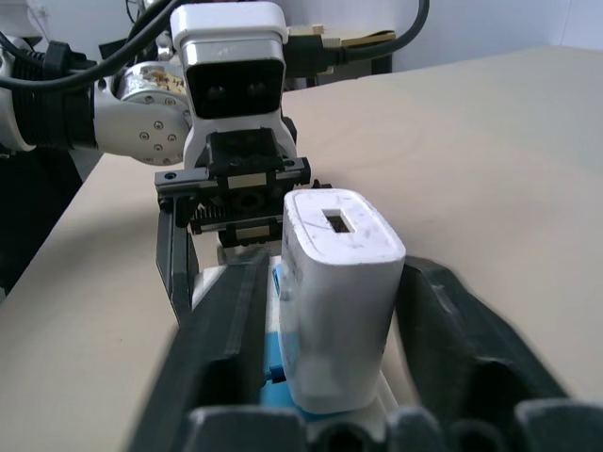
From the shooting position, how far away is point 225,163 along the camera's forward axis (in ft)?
0.56

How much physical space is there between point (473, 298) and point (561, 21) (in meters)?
0.83

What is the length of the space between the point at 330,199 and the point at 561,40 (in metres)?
0.81

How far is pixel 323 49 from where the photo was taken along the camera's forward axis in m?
0.17

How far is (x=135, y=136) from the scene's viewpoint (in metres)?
0.25

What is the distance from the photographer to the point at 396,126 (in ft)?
1.34

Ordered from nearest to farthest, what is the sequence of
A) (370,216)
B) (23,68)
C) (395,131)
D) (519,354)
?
(519,354) < (370,216) < (23,68) < (395,131)

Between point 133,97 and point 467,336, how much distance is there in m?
0.23

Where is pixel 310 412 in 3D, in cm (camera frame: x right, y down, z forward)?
(0.3, 4.9, 9.8)

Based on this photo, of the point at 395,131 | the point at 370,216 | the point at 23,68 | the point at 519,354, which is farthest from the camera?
the point at 395,131

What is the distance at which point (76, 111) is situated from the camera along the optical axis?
0.767ft

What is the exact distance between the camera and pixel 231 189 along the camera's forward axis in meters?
0.18

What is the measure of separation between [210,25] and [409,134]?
0.28 m

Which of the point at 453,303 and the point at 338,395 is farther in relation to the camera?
the point at 338,395

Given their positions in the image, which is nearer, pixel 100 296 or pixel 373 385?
pixel 373 385

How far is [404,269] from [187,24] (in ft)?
0.41

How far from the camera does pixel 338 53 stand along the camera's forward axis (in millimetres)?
174

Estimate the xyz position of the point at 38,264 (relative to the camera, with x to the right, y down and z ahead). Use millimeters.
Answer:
(-182, 28, 262)

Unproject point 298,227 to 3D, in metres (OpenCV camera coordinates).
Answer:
(0.000, 0.001, 0.090)

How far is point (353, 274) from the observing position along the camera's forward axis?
0.253 ft

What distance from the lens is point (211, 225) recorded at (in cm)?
18.9

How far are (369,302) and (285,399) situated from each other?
42 millimetres

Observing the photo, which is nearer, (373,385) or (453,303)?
(453,303)
